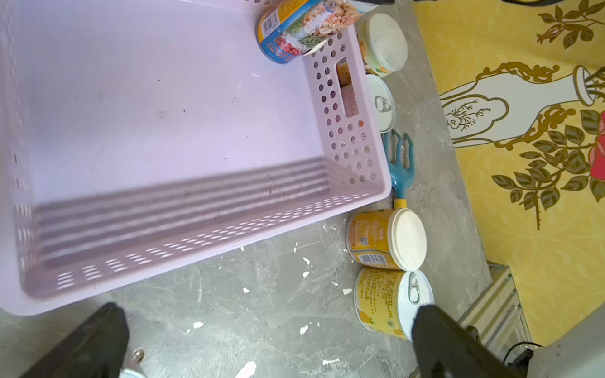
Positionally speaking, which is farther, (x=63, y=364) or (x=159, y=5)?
(x=159, y=5)

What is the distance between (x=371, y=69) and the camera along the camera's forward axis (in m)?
0.400

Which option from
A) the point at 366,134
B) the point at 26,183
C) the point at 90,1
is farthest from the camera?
the point at 366,134

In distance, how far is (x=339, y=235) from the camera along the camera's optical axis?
1.358 feet

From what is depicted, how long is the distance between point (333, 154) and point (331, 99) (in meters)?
0.065

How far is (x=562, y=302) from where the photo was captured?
681 mm

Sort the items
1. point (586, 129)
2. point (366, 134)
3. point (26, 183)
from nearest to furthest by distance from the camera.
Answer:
1. point (26, 183)
2. point (366, 134)
3. point (586, 129)

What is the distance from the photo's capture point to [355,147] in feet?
1.214

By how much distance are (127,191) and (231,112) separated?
0.133m

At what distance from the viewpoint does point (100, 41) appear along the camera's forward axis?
0.241 meters

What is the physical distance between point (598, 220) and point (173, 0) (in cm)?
75.8

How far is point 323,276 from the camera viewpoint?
0.387 m

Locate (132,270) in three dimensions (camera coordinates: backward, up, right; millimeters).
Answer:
(-180, -47, -104)

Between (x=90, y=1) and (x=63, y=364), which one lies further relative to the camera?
(x=90, y=1)

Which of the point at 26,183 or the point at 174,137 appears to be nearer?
the point at 26,183

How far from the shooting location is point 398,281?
1.253 ft

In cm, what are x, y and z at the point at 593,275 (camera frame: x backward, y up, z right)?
(-63.7, -13.8, 51.4)

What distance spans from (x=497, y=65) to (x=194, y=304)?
27.37 inches

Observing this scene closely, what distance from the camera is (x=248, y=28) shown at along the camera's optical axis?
352 millimetres

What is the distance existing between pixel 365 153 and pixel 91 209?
0.926 feet

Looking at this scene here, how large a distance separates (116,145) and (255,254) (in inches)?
6.72

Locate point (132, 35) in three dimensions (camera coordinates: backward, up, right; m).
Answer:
(-0.261, 0.140, -0.165)

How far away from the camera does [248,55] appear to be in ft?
1.141
